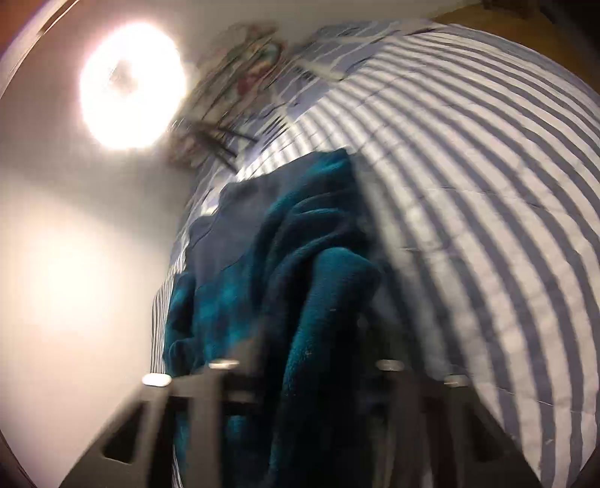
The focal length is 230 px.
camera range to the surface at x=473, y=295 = 0.099 meters.
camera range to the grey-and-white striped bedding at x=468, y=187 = 0.115 meters.
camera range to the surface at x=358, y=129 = 0.215 meters.
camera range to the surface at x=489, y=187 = 0.103 meters.
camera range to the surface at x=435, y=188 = 0.135 meters.
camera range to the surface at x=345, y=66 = 0.314 meters.
